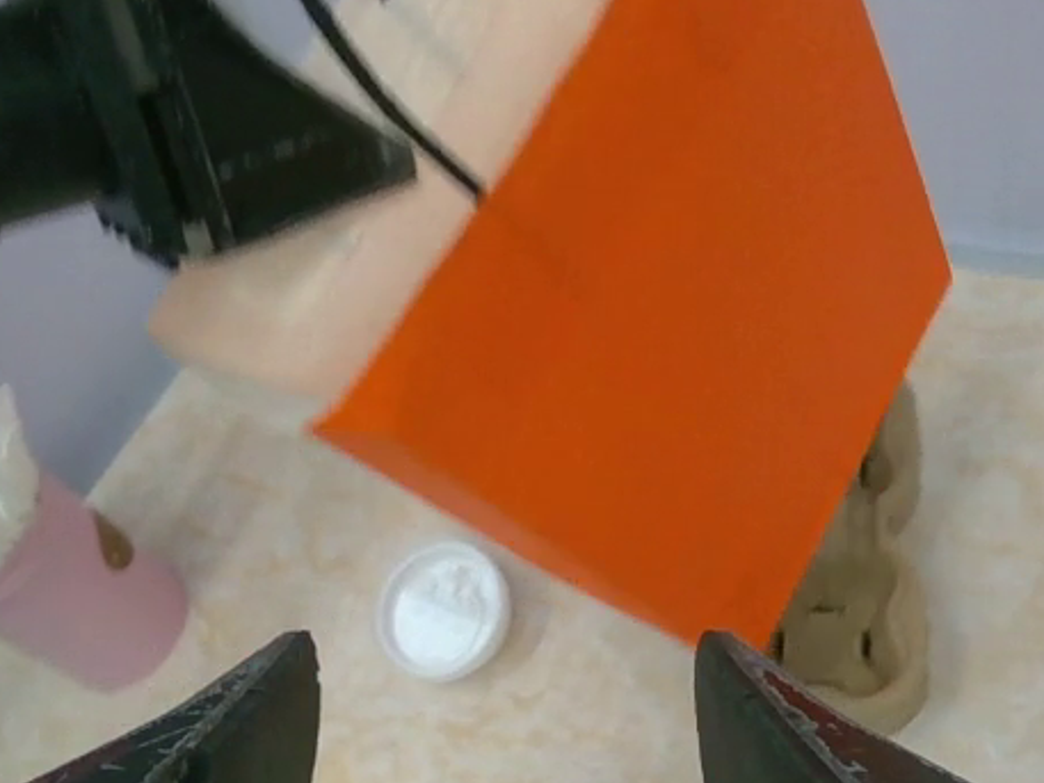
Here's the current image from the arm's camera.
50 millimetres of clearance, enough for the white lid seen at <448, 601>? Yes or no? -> No.
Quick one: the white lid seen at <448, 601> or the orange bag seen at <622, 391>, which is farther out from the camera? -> white lid
